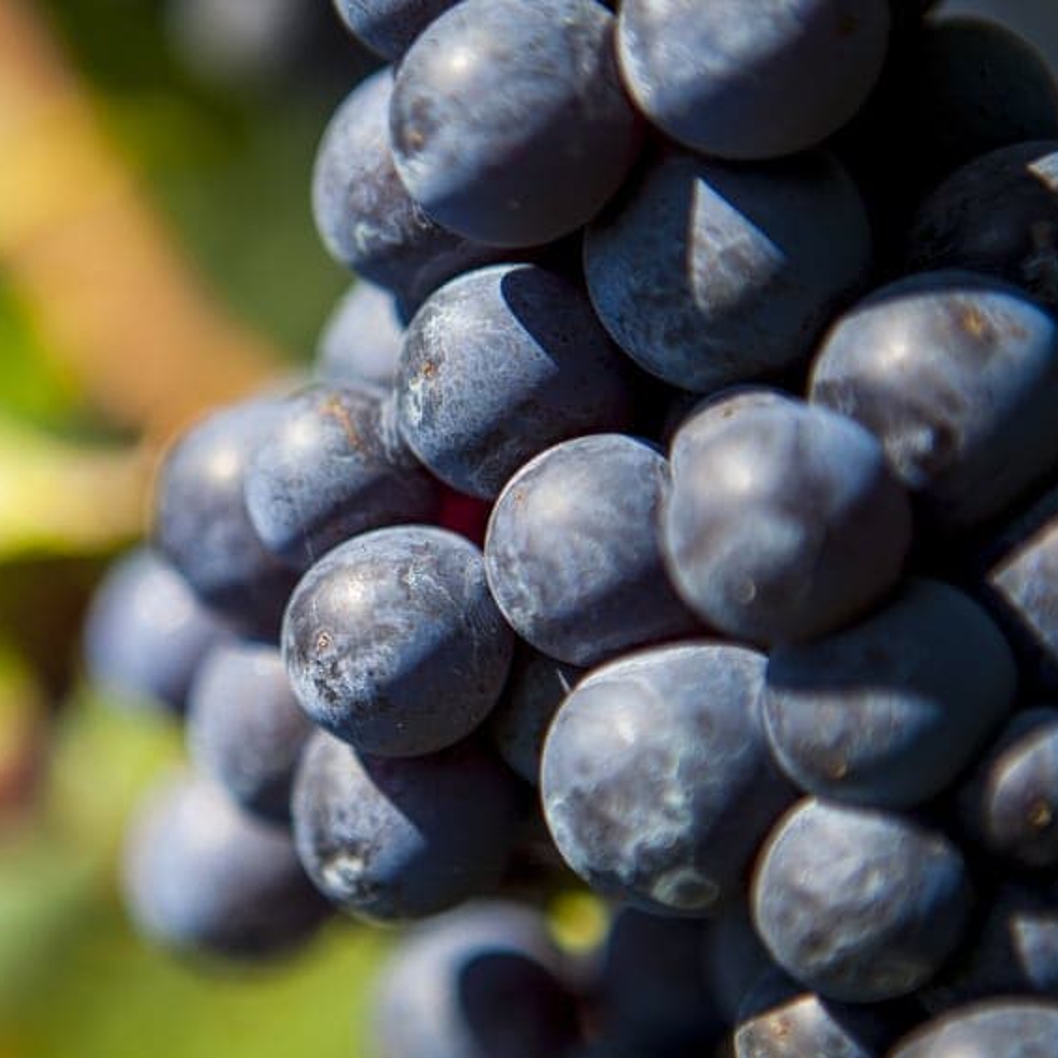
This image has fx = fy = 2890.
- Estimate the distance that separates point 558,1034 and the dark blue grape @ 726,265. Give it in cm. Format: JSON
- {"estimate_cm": 6.0}
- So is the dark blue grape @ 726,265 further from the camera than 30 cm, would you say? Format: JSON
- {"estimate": false}
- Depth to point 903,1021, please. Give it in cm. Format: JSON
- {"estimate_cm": 15.5}
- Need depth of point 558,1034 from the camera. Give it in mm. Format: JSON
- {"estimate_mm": 191}
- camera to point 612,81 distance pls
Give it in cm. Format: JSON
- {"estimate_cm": 15.5}
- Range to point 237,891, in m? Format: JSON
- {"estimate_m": 0.195}
